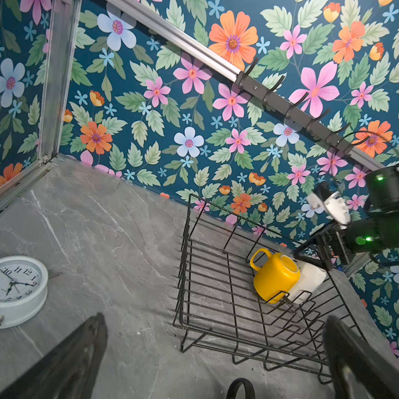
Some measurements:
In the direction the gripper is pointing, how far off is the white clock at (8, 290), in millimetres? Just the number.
167

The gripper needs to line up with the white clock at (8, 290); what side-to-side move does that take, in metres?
0.283 to the left

